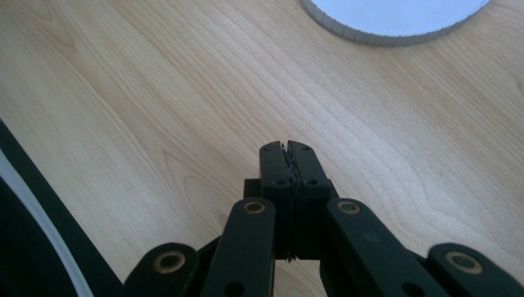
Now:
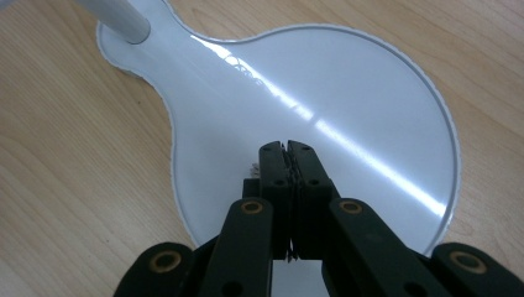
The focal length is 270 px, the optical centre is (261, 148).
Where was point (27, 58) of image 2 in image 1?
out of view
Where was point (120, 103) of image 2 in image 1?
out of view
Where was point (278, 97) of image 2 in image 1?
out of view
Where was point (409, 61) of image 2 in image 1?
out of view
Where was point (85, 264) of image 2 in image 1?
[201, 25]
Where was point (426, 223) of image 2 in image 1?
out of view
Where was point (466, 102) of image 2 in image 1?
out of view
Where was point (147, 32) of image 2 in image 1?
out of view
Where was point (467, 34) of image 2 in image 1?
out of view
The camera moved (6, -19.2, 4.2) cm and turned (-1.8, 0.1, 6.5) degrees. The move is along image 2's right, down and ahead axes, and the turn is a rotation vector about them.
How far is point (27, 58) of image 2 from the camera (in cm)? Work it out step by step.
Match in image 1: out of view, so can't triangulate
Estimated depth ≈ 20.7 cm
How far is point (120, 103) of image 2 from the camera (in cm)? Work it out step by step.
Match in image 1: out of view, so can't triangulate
Estimated depth ≈ 19.3 cm
